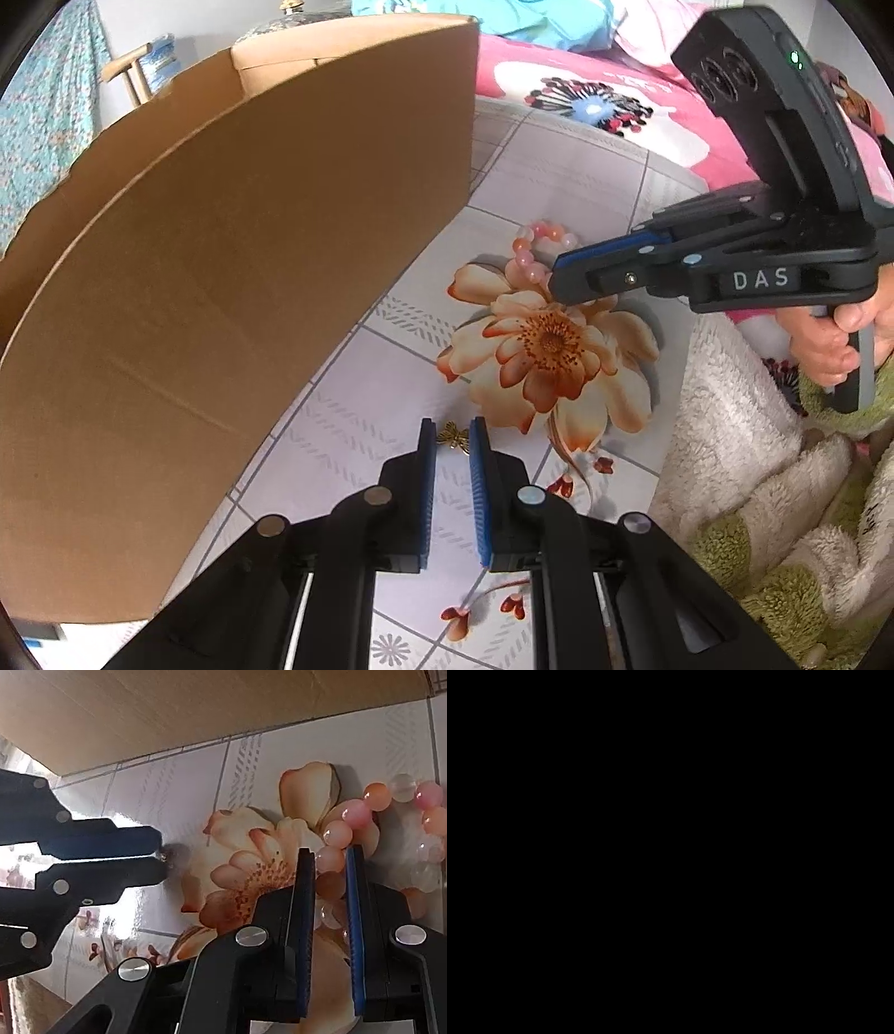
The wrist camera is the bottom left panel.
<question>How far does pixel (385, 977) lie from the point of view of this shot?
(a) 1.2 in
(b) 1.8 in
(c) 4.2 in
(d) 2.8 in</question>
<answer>d</answer>
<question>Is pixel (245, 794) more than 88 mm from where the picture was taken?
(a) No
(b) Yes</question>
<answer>b</answer>
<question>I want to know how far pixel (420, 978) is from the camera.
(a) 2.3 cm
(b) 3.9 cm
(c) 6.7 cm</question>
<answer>c</answer>
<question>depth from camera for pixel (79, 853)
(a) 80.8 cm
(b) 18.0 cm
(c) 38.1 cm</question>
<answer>b</answer>
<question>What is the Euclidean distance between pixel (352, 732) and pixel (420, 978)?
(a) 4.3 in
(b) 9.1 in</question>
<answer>a</answer>
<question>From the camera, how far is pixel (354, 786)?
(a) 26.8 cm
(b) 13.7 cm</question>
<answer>b</answer>
